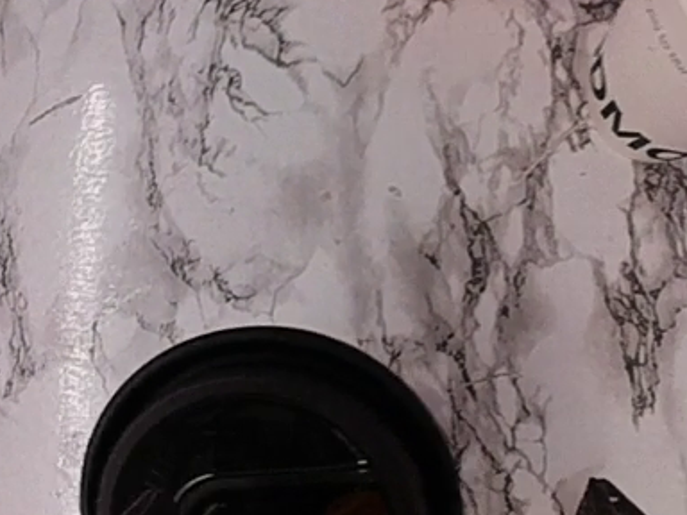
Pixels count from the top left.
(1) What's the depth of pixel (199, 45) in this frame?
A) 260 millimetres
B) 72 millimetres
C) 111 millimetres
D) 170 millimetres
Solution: A
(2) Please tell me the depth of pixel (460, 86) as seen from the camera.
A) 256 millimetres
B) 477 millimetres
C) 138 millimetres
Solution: A
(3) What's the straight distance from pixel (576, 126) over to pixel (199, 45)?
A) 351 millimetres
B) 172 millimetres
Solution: B
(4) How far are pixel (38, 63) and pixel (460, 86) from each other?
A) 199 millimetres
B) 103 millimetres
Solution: A
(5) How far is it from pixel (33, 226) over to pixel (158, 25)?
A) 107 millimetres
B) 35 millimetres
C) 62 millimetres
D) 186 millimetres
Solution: A
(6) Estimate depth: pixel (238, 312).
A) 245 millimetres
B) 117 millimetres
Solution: A
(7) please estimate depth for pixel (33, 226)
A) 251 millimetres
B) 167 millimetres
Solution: A
